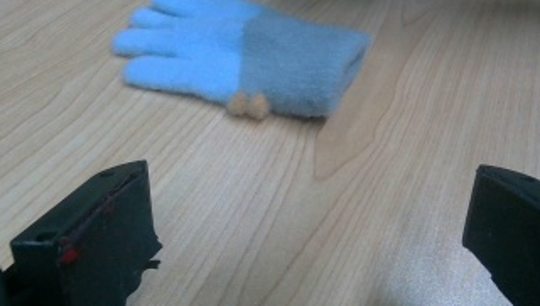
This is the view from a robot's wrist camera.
the table near (458, 75) depth estimate:
7.4in.
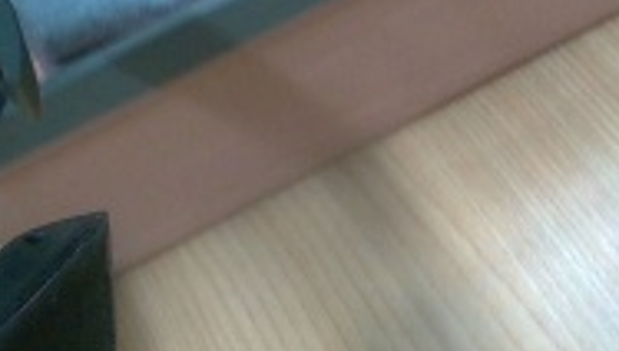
the point at (233, 14) depth estimate:
6.6in.
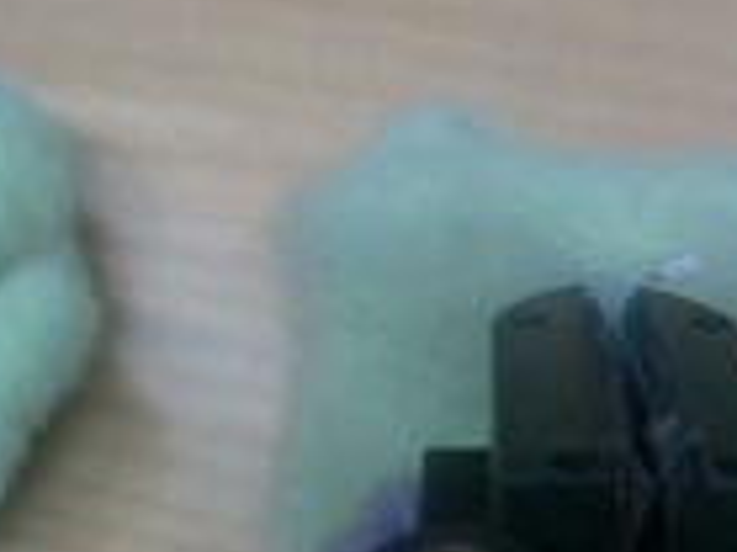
the point at (410, 108) depth estimate:
7.6in.
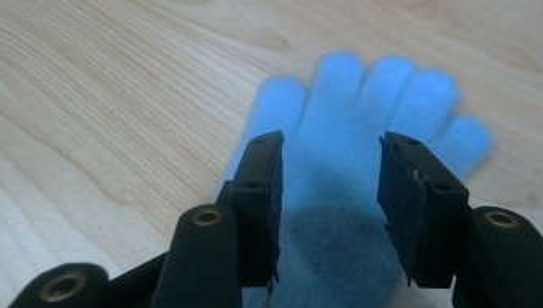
the point at (447, 305) depth estimate:
4.4in.
